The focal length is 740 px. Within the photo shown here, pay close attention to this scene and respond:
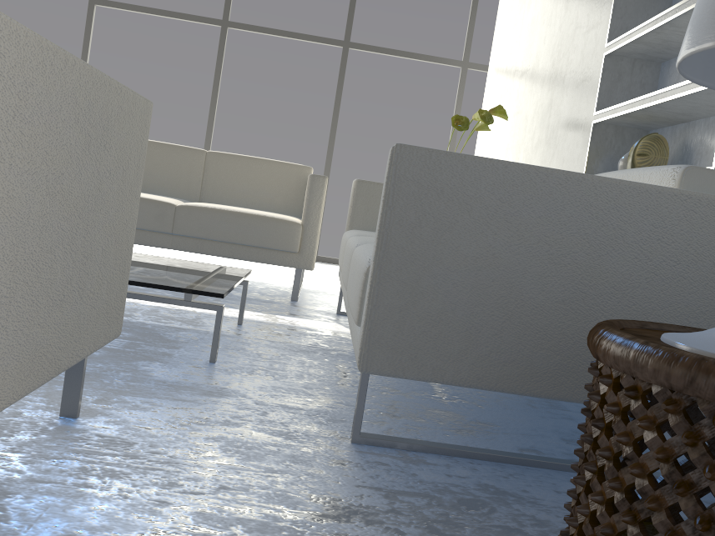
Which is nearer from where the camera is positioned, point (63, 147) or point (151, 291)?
point (63, 147)

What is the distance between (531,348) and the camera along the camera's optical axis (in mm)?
1412

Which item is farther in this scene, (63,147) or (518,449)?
(518,449)

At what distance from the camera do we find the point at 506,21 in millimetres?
4503

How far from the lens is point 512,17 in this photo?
4.35m

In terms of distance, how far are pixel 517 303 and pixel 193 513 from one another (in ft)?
2.29

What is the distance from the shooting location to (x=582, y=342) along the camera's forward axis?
1.42m

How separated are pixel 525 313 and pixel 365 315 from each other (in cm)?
31

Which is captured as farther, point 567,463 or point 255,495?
point 567,463

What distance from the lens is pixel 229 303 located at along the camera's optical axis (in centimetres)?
305

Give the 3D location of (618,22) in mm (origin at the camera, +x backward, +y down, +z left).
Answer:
(-2679, -900, -958)

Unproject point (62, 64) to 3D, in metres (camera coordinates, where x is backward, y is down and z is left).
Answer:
(-0.88, -0.24, 0.35)

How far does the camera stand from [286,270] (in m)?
4.84

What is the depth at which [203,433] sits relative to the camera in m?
1.39

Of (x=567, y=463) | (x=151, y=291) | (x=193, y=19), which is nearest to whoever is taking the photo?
(x=567, y=463)

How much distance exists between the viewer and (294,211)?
13.0ft

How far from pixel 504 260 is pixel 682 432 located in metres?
0.61

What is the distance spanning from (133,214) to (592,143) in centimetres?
191

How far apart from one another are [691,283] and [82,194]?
1103 millimetres

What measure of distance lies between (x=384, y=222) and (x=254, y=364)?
0.79 m

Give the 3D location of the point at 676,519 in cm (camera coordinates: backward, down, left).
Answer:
(-117, 40, -50)

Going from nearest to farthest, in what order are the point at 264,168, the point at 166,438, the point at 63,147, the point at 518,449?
1. the point at 63,147
2. the point at 166,438
3. the point at 518,449
4. the point at 264,168

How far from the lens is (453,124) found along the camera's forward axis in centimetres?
321
